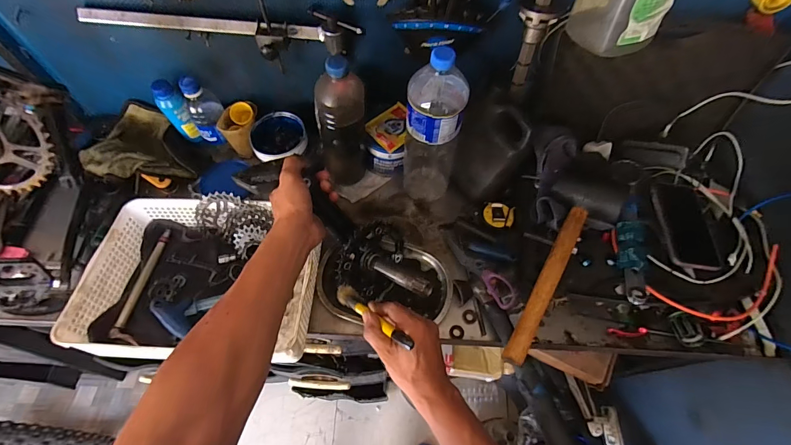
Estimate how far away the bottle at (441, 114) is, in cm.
60.3
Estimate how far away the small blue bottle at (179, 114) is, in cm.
70.0
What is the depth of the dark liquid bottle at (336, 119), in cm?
61.6
